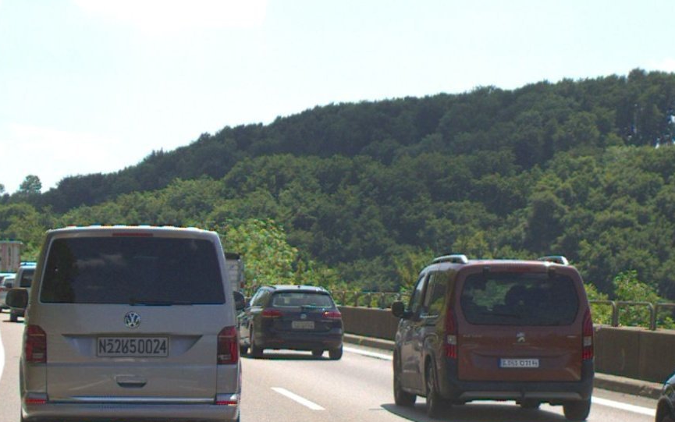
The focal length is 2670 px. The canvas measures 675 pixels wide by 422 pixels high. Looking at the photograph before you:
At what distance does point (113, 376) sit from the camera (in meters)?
21.3

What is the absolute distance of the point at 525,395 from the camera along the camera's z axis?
94.1 ft

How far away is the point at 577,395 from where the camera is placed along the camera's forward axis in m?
28.8

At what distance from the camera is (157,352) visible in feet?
70.6

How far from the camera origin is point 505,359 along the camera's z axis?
28779 mm

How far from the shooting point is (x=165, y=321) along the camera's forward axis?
70.0 feet

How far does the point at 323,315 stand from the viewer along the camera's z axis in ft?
169

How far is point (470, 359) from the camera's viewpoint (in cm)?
2864
